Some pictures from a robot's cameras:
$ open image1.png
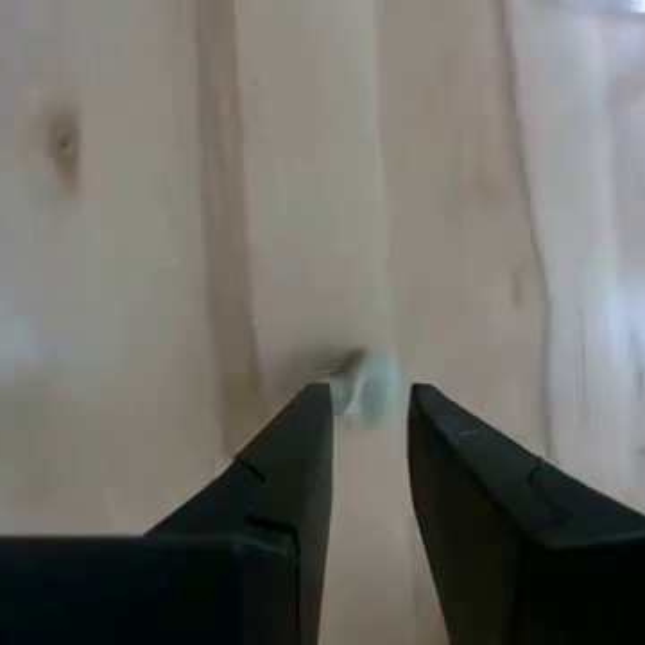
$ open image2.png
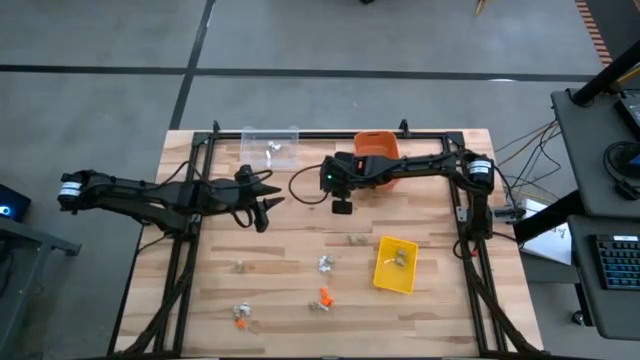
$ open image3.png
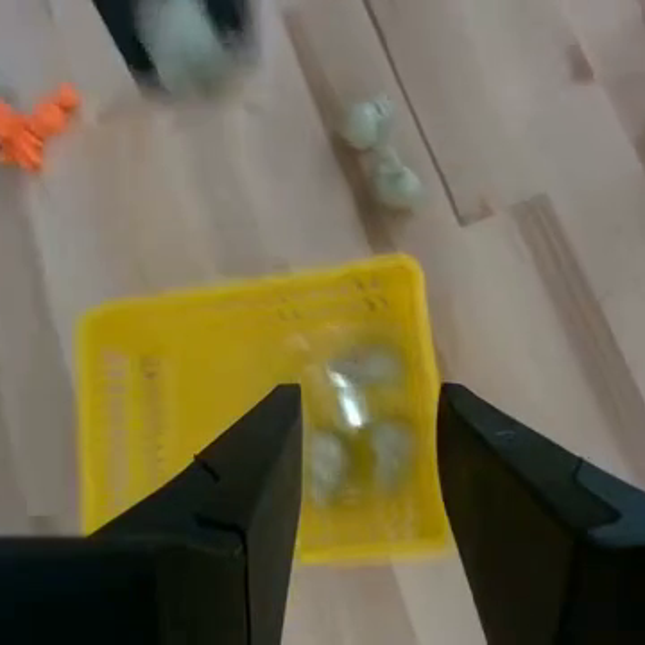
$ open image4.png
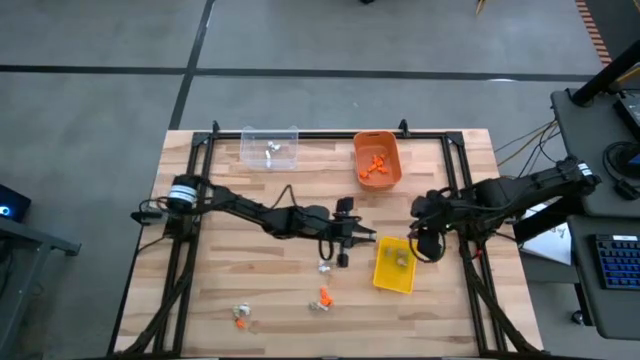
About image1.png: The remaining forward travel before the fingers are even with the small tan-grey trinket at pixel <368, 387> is 4.6cm.
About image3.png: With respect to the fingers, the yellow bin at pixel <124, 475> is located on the left.
